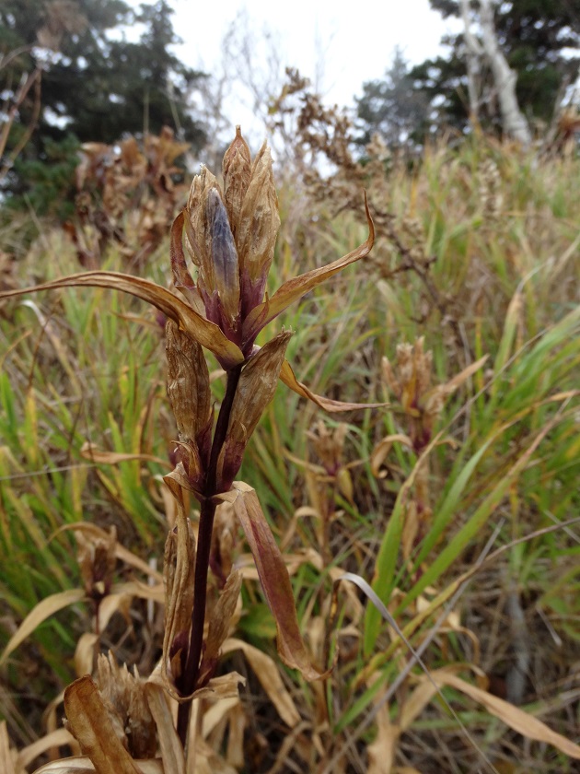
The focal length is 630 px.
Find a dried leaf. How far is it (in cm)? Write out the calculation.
Pixel: (177, 583)
Edge pixels: (171, 694), (180, 487)
Apparent span = sqrt((180 - 171)^2 + (694 - 487)^2) = 207 px
Real span ≈ 5.2 cm
Depth = focal length * real span / apparent span = 630 * 5.2 / 207 = 15.8 cm
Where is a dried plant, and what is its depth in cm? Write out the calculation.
Pixel: (419, 428)
Edge pixels: (408, 558), (421, 339)
Apparent span = sqrt((421 - 408)^2 + (558 - 339)^2) = 219 px
Real span ≈ 10.9 cm
Depth = focal length * real span / apparent span = 630 * 10.9 / 219 = 31.4 cm
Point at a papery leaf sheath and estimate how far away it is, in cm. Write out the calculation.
Pixel: (273, 579)
Edge pixels: (237, 481), (308, 678)
Apparent span = sqrt((308 - 237)^2 + (678 - 481)^2) = 209 px
Real span ≈ 4.6 cm
Depth = focal length * real span / apparent span = 630 * 4.6 / 209 = 13.9 cm
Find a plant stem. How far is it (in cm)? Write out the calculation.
Pixel: (204, 557)
Edge pixels: (182, 742), (232, 369)
Apparent span = sqrt((232 - 182)^2 + (742 - 369)^2) = 376 px
Real span ≈ 9.0 cm
Depth = focal length * real span / apparent span = 630 * 9.0 / 376 = 15.1 cm
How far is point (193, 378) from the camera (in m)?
0.144
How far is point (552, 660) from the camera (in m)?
0.358
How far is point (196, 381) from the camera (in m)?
0.144
